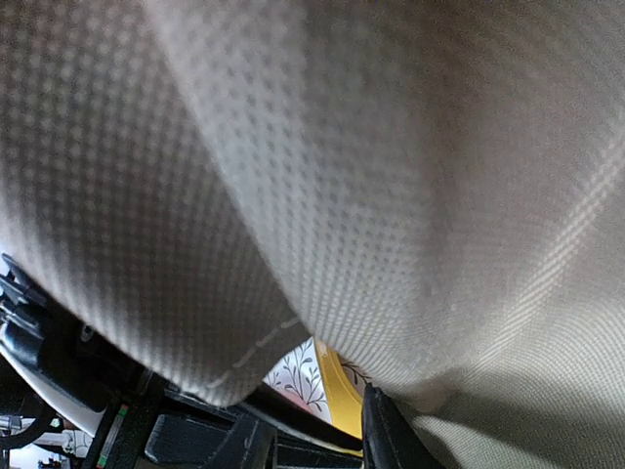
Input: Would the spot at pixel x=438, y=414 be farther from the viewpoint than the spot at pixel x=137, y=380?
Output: No.
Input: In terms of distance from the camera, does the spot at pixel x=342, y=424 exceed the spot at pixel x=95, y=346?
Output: Yes.
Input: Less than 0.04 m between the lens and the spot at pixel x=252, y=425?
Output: No.
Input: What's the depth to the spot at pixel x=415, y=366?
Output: Approximately 0.077 m.
